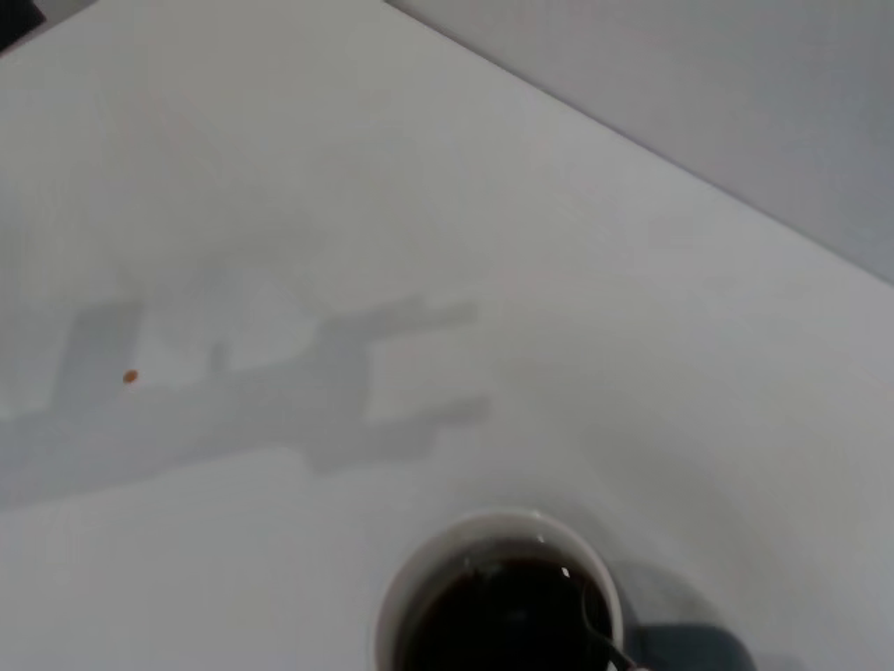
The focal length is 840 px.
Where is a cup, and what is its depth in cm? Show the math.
Location: (419, 593)
Endpoints: (387, 591), (615, 591)
Size in the image = 615 - 387 = 228 px
Actual size: about 7.4 cm
Depth = focal length * actual size / size in the image = 840 * 7.4 / 228 = 27.3 cm
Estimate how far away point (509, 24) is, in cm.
51.2
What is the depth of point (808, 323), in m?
0.398
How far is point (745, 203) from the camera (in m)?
0.447
